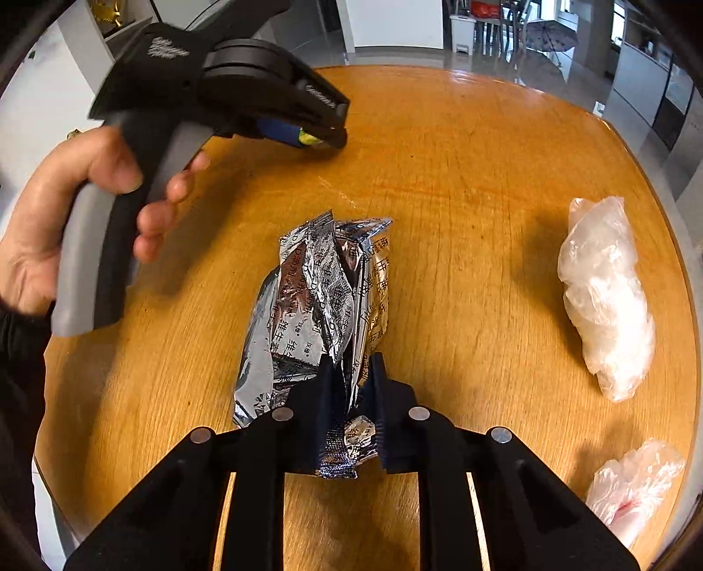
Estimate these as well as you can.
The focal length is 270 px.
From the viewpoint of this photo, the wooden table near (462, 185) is 16 cm away.
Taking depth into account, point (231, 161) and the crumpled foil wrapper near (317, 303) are 19 cm apart.
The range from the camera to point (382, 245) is 11 cm.
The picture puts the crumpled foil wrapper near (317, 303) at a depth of 10 cm.
